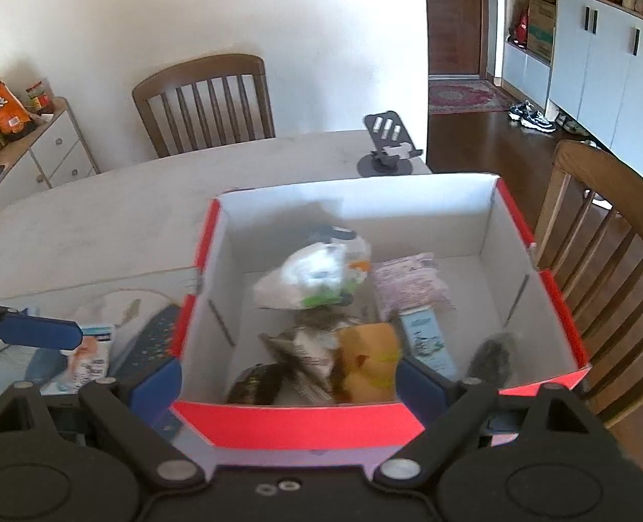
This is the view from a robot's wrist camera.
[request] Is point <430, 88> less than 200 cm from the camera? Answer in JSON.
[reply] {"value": false}
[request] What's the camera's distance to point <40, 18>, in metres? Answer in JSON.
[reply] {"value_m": 0.804}
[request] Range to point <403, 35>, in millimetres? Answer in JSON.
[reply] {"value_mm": 1088}
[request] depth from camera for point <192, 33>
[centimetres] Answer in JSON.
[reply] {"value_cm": 100.4}
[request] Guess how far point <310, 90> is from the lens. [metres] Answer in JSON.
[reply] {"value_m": 1.210}
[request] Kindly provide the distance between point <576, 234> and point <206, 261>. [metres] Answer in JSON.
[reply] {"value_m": 0.670}
